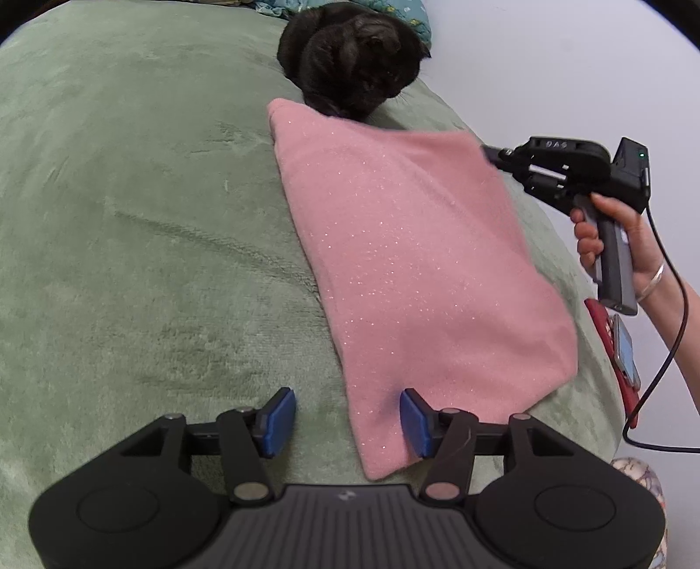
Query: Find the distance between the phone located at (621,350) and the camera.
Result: 46.1 centimeters
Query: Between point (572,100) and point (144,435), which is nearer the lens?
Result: point (144,435)
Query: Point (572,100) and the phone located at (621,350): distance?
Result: 62.9 centimeters
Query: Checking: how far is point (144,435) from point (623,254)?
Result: 37.0 centimeters
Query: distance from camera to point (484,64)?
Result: 75.4 centimeters
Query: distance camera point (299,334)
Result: 17.6 centimeters
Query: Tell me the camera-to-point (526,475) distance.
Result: 6.1 centimeters
